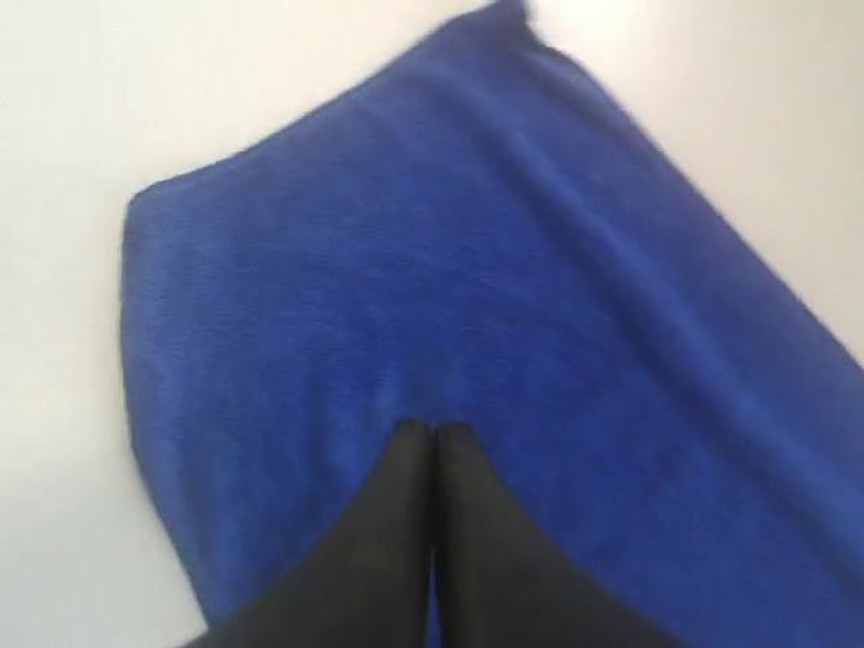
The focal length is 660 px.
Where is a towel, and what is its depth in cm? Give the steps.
Pixel: (473, 299)
Edge pixels: (123, 324), (821, 324)
Span in pixels = 821 - 123 = 698 px
True span ≈ 30.5 cm
Distance = focal length × true span / span in pixels = 660 × 30.5 / 698 = 28.8 cm
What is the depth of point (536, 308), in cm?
30.0
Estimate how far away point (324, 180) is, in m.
0.335
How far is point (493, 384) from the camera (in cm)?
29.0
